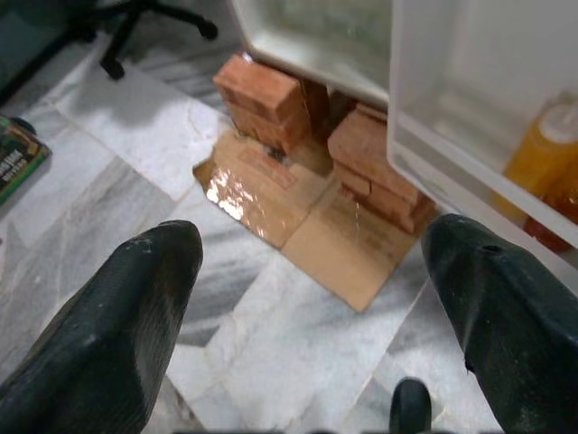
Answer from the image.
In terms of distance from the camera, by what margin does the spot at pixel [236, 273] exceed the spot at pixel [340, 334]? -> roughly 10.9 centimetres
In terms of distance from the camera, by what margin does the spot at pixel [325, 415] exceed the spot at pixel [452, 129]? -> roughly 17.4 centimetres
In terms of distance from the camera, by what margin does the green book at [13, 163] exceed the marble floor at [297, 363]? -> roughly 35.8 centimetres
In terms of distance from the camera, by what margin does the spot at pixel [129, 177] exceed the spot at pixel [451, 272]? -> roughly 94.9 centimetres
Need depth of the spot at pixel [534, 152] from the camera. -> roughly 38.4 centimetres
